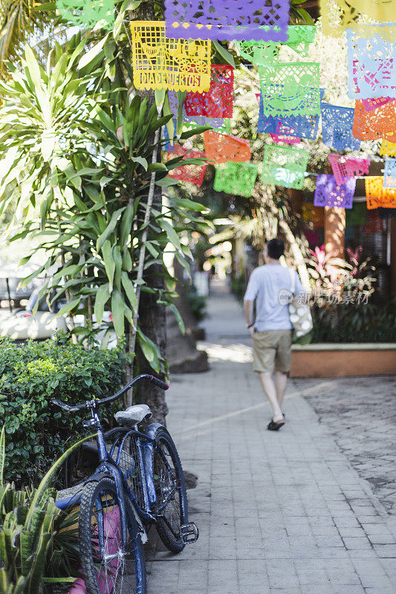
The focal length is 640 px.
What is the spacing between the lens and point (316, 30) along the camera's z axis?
479 centimetres

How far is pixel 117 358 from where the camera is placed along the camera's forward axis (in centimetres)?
439

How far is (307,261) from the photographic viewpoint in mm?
10336

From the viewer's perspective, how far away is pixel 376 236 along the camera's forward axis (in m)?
10.7

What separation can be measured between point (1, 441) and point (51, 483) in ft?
2.19

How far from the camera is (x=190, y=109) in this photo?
5.46 metres

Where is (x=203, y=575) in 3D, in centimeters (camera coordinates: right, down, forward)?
(3, 166, 381)

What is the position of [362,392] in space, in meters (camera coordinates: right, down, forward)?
(2.25, 1.31, 8.76)

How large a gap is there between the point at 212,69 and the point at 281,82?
59cm

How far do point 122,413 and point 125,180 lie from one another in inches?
73.4

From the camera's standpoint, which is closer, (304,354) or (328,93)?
(328,93)

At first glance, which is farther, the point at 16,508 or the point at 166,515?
the point at 166,515

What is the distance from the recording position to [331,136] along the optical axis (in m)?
6.04

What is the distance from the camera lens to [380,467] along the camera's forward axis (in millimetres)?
5668

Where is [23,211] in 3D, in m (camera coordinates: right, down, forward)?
(-1.44, -0.71, 5.29)

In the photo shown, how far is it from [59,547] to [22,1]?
4401mm

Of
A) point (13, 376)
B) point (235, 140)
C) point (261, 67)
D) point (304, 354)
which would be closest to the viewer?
point (13, 376)

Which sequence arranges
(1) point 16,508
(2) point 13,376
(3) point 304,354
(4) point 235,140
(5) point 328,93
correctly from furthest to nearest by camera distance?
(3) point 304,354 > (5) point 328,93 > (4) point 235,140 > (2) point 13,376 > (1) point 16,508

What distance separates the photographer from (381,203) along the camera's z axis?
734cm

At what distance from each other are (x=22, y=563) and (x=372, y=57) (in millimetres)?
4141

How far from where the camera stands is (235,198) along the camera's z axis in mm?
11188

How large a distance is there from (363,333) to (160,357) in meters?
5.91

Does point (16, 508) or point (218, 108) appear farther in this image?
point (218, 108)
